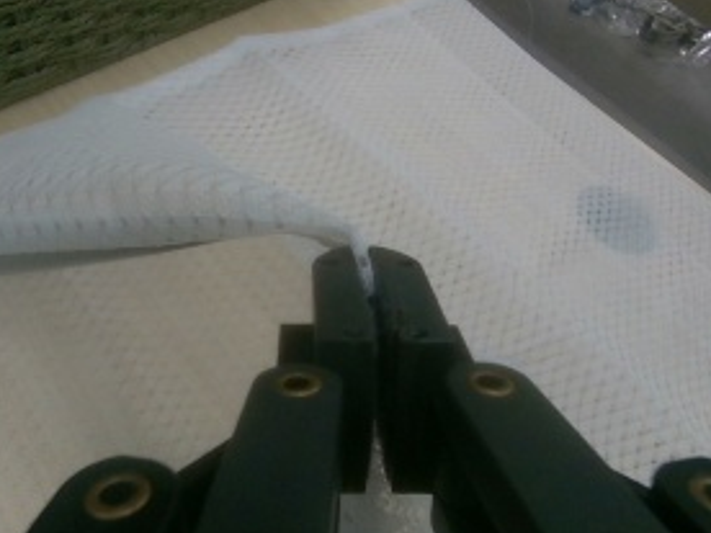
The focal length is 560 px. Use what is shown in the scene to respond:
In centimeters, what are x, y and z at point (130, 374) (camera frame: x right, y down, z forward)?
(-8.5, 4.1, 20.5)

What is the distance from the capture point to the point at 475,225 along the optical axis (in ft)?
0.954

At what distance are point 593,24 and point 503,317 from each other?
5.073 ft

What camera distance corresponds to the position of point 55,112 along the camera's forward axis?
0.260m

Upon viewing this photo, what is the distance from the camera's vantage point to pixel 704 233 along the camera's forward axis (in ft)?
1.085

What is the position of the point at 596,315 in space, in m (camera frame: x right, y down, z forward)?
(0.116, 0.024, 0.282)

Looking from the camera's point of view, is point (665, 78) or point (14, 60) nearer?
point (14, 60)

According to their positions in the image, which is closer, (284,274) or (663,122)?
(284,274)

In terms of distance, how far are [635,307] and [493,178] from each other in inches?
3.78

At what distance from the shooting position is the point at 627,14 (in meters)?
1.539

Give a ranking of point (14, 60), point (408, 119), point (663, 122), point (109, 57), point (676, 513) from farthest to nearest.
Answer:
point (663, 122), point (408, 119), point (109, 57), point (14, 60), point (676, 513)

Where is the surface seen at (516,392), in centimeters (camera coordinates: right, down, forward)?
(2.0, 1.6, 7.1)

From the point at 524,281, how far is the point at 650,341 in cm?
6.7

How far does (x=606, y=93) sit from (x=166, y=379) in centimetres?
143.0

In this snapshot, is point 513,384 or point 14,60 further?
point 14,60

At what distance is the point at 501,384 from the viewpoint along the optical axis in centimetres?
7.3

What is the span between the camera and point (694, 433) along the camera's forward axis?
262mm

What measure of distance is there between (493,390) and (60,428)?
173mm

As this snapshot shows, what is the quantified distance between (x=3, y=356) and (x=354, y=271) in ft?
0.533

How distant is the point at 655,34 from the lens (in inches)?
59.81

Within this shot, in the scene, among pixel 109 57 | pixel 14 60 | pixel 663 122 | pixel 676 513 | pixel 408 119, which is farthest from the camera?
pixel 663 122

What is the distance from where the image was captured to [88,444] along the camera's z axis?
18.9cm

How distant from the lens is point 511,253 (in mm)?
288
